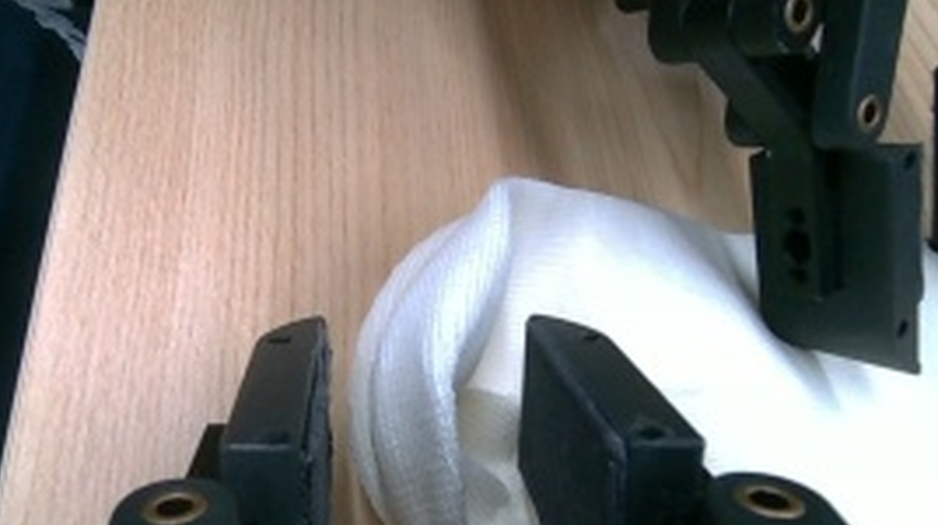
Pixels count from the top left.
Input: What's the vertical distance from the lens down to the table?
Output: 115 millimeters
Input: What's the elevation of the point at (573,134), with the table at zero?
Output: 0 millimeters
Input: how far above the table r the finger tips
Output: 16 millimeters
